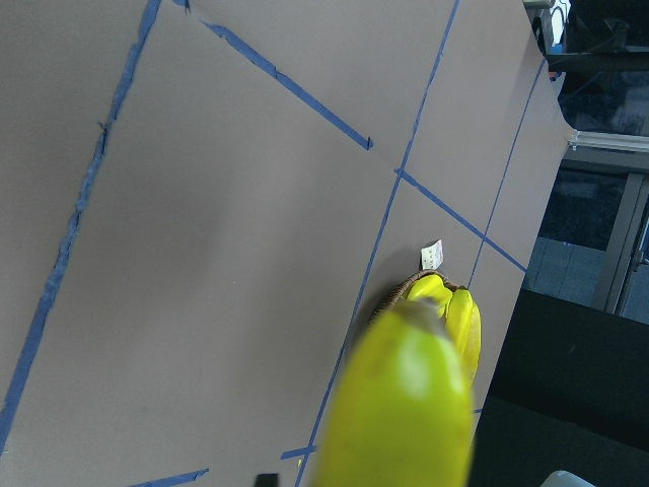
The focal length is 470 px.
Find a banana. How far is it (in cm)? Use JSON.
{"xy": [400, 428], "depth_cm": 12.9}
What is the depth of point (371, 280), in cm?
65.7
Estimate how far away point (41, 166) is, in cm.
29.9
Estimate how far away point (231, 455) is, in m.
0.510
